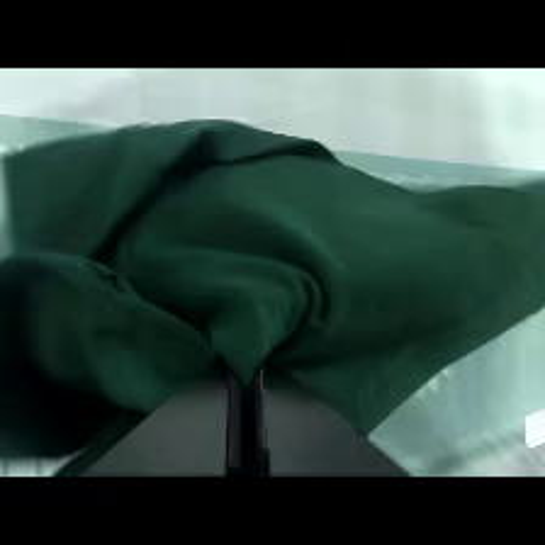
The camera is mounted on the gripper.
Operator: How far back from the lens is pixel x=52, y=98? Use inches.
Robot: 12.3
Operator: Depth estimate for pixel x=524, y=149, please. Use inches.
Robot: 22.8
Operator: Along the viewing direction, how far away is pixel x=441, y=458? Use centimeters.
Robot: 50.2
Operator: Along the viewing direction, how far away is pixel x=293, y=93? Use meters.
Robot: 0.409
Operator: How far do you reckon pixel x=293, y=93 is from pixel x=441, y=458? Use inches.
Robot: 12.9
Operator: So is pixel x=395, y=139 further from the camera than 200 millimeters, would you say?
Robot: Yes
